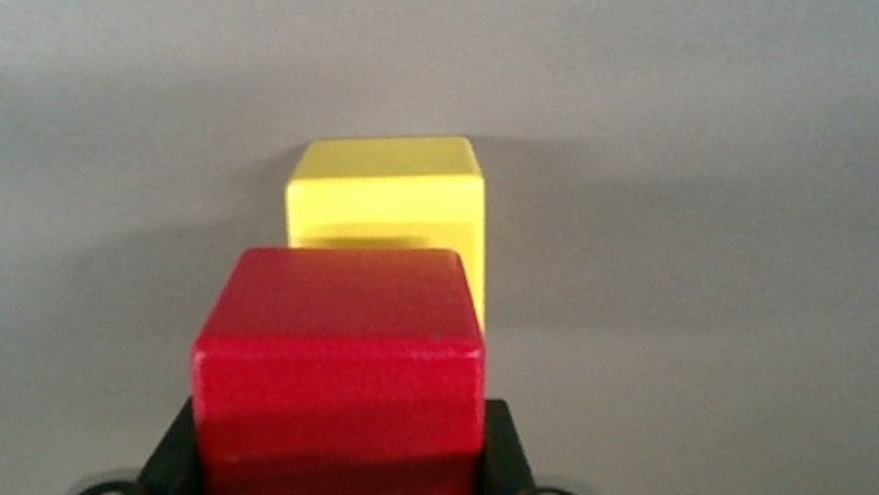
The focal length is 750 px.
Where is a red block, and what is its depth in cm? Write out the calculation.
Position in the image: (339, 360)
Edge pixels: (196, 415), (482, 415)
Apparent size = 482 − 196 = 286 px
Physical size ≈ 5.0 cm
Distance = focal length × physical size / apparent size = 750 × 5.0 / 286 = 13.1 cm
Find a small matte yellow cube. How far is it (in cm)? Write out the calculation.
Position in the image: (364, 190)
Edge pixels: (288, 231), (483, 231)
Apparent size = 483 − 288 = 195 px
Physical size ≈ 5.0 cm
Distance = focal length × physical size / apparent size = 750 × 5.0 / 195 = 19.2 cm
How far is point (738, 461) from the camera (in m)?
0.264
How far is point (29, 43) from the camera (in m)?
0.237
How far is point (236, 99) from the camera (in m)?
0.238
